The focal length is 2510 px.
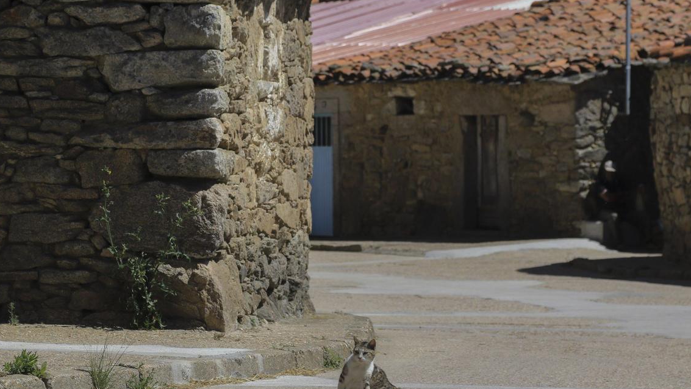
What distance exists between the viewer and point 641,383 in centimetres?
1473

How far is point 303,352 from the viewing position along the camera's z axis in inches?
607

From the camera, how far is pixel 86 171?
16.4 meters

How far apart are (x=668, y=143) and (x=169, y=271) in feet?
57.7

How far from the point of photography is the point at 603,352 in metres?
17.9

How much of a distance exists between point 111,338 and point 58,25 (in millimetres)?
2304

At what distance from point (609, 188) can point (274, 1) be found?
2190 cm

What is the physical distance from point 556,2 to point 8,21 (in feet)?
104

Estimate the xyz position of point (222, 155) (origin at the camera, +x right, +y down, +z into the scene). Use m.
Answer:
(-0.79, -0.25, 16.19)

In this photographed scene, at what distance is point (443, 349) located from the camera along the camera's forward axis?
18.1m

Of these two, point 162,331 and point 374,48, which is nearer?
point 162,331

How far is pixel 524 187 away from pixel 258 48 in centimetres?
2371

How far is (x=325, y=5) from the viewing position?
199 ft

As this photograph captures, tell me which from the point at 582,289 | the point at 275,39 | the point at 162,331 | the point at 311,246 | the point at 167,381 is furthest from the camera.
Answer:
the point at 311,246

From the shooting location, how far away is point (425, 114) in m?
43.2

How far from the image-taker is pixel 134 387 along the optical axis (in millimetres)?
12748

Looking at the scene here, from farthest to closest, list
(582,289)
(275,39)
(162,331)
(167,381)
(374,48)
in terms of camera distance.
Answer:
1. (374,48)
2. (582,289)
3. (275,39)
4. (162,331)
5. (167,381)

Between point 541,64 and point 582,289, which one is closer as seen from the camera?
point 582,289

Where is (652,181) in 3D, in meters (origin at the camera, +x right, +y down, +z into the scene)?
(5.14, -0.22, 42.11)

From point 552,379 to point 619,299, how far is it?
1102 centimetres

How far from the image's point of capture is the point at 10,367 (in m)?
11.9

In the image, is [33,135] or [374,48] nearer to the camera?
[33,135]

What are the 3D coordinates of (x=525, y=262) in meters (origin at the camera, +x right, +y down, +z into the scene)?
(2.53, 0.95, 35.29)
